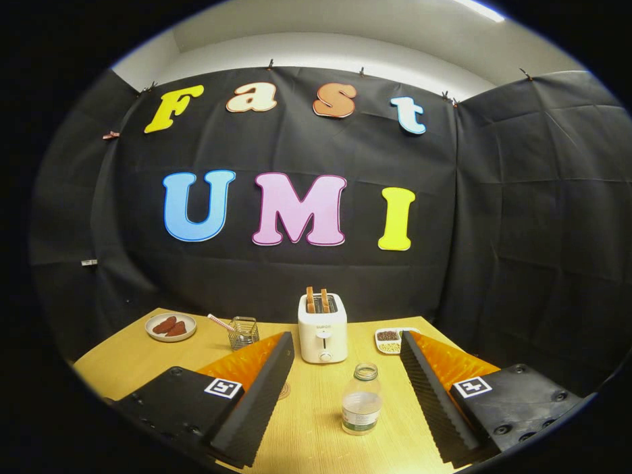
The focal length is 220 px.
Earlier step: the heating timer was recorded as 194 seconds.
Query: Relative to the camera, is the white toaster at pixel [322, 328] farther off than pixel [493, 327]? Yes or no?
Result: no
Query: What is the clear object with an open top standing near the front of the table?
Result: It is a clear bottle or jar with no lid on it.
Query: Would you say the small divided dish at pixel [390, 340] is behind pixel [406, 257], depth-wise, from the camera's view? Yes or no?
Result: no
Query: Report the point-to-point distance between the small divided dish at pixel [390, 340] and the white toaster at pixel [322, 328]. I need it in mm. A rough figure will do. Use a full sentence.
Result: The small divided dish at pixel [390, 340] and the white toaster at pixel [322, 328] are 262 mm apart.
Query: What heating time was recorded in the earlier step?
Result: 194 seconds
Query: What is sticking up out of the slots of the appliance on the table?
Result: Two slices of bread
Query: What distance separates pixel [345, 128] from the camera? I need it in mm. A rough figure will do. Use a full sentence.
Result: Seen from the camera, pixel [345, 128] lies at a depth of 878 mm.
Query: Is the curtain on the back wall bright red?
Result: No, the curtain is black.
